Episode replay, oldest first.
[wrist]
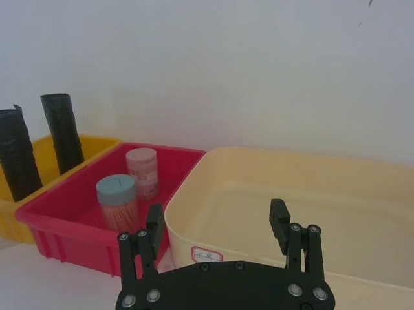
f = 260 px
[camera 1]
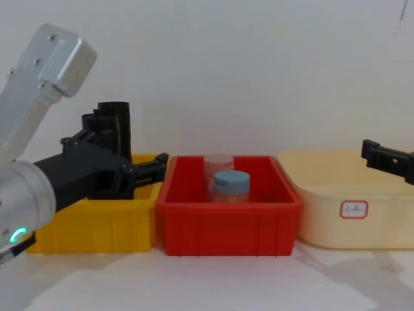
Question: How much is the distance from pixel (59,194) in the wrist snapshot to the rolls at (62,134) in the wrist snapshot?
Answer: Around 13.5cm.

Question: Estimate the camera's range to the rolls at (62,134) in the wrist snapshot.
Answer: Around 43.6cm.

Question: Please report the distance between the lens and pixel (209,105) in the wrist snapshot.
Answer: Around 47.7cm.

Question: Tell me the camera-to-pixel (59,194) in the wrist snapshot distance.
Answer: Around 34.8cm.

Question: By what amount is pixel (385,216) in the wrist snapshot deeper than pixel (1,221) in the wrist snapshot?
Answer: Around 5.6cm.

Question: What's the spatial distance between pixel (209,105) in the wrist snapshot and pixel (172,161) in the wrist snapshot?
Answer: Around 12.5cm.

